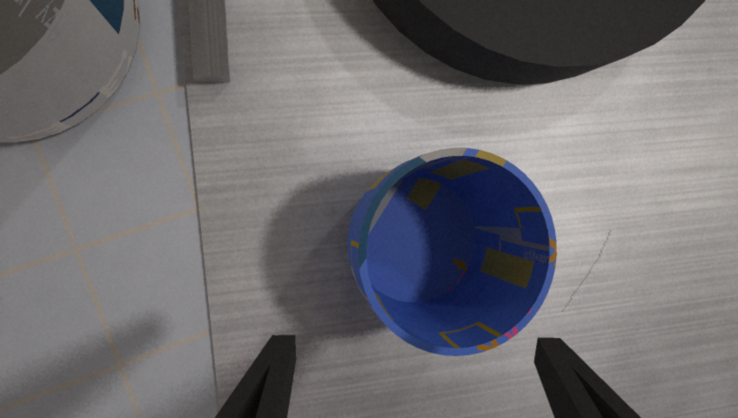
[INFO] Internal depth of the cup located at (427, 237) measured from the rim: 3.8 cm
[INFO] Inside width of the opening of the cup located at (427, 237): 4.3 cm
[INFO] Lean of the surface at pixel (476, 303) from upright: 6°
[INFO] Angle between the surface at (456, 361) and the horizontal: 0°
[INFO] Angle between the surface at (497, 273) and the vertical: 7°
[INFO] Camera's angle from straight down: 11°
